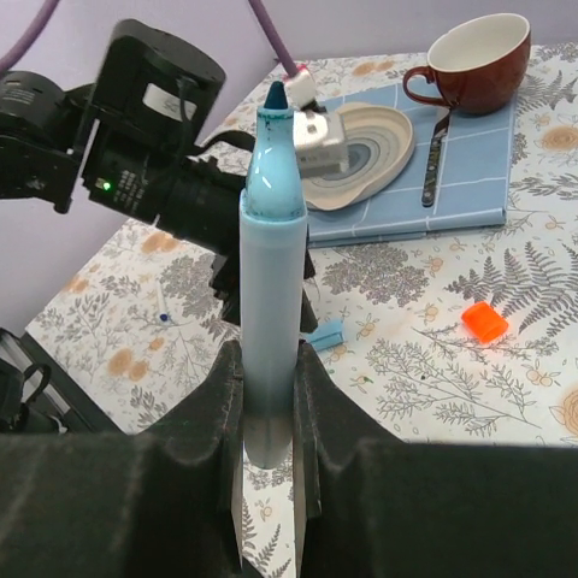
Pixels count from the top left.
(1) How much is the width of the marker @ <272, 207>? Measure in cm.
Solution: 1.4 cm
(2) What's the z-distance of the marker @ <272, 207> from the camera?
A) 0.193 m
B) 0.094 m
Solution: B)
